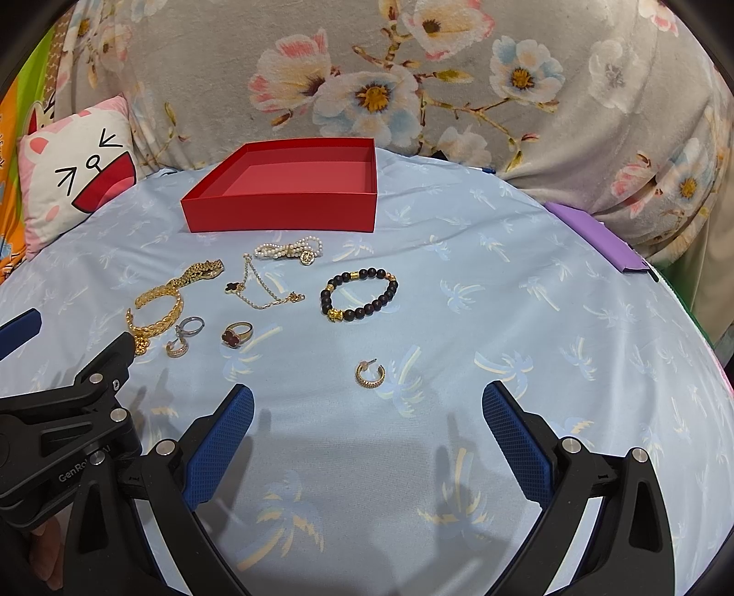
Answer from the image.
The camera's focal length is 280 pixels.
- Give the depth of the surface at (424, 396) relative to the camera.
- 6.3 inches
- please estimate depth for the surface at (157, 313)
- 7.6 inches
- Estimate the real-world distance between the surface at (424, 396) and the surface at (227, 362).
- 5.0 inches
